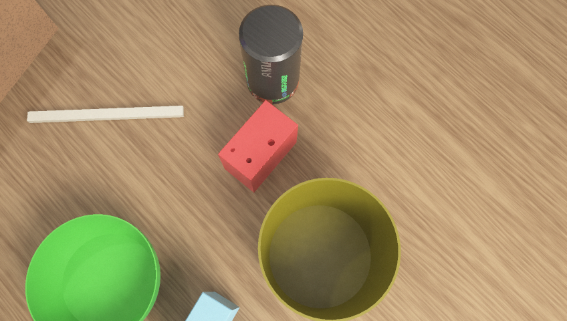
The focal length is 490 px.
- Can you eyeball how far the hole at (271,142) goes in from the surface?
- around 0.8 cm
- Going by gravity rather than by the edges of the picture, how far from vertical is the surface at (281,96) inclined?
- around 0 deg
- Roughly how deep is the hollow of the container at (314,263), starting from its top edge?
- around 10.8 cm
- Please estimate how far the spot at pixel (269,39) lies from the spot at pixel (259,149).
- around 11.5 cm
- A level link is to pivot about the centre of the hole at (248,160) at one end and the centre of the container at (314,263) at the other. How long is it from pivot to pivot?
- around 12.3 cm
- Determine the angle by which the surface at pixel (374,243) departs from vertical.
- around 5 deg
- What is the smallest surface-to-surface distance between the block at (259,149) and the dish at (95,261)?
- around 11.4 cm
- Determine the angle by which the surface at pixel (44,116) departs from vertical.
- around 88 deg
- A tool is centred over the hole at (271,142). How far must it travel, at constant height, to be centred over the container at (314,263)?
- around 12.8 cm
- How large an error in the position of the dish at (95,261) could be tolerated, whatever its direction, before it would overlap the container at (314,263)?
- around 10.8 cm
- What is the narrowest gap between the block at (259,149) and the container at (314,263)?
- around 4.1 cm
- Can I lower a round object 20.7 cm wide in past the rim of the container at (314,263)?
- no
